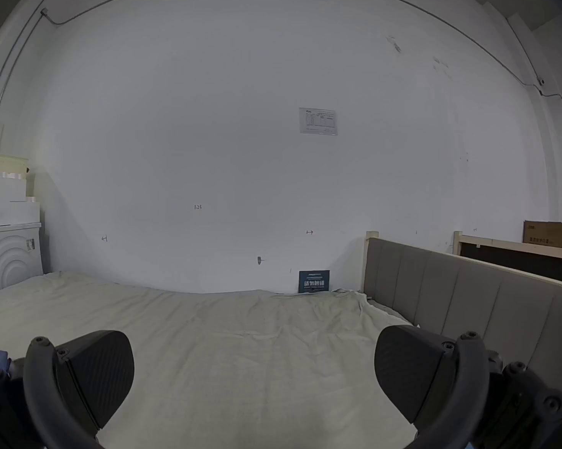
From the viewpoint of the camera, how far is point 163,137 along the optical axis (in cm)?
107.0

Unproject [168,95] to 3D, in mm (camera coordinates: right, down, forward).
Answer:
(-666, -795, 1056)

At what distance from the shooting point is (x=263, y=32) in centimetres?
109.0

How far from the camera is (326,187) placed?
3.887ft

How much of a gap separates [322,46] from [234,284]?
1623 mm

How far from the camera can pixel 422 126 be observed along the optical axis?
4.030 ft

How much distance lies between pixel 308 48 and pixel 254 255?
1.372m

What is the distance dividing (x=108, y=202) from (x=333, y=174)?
4.482ft

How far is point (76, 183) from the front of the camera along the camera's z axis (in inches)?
39.69

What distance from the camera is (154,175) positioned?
1.076 m

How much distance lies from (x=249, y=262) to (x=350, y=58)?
4.888 ft

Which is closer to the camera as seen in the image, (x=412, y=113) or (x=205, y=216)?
(x=205, y=216)

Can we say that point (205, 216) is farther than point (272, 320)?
Yes

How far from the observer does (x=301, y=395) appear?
16.38 inches

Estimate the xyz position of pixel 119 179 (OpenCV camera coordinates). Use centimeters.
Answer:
(-97.0, -27.2, 104.9)

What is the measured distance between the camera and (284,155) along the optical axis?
1.151 meters

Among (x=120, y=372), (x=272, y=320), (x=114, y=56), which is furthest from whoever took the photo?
(x=114, y=56)

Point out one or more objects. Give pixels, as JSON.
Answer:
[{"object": "grey padded headboard", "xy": [466, 298]}]
